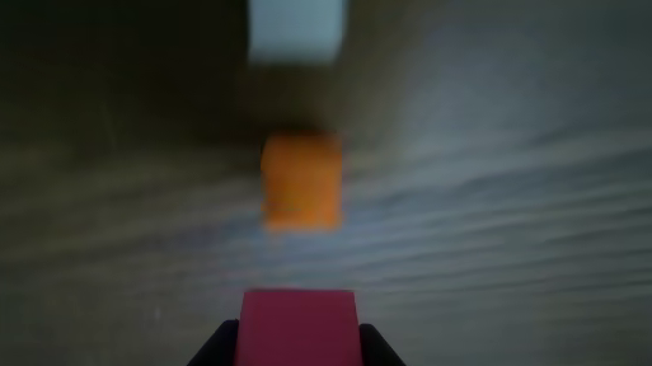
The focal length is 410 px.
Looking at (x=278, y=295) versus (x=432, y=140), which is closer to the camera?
(x=278, y=295)

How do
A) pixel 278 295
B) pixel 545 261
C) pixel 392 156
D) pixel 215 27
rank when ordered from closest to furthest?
pixel 278 295
pixel 215 27
pixel 392 156
pixel 545 261

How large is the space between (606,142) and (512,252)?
0.053 meters

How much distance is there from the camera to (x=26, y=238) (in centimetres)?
16.3

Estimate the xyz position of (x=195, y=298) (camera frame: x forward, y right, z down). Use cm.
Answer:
(17.8, -5.9, 5.1)

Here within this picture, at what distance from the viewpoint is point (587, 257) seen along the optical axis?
0.589 ft

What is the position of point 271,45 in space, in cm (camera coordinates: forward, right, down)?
(14.0, -1.9, -4.7)

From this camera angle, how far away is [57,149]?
14.9cm

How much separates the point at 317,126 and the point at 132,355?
143mm

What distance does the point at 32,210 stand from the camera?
15.8 cm

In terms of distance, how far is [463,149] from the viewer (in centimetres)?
15.8

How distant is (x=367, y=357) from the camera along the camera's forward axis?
0.080 meters

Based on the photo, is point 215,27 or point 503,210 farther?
point 503,210

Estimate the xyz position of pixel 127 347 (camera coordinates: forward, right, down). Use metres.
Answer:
(0.188, -0.095, 0.079)

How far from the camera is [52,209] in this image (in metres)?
0.158

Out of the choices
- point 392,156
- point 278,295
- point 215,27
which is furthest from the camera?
point 392,156

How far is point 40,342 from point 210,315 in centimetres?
8.7

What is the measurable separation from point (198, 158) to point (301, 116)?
4.2cm

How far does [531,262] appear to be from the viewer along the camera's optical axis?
179 mm

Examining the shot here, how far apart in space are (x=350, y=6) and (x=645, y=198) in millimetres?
137

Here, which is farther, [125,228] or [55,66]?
[125,228]

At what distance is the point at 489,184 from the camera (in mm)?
164

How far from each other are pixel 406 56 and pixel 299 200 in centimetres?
6.1
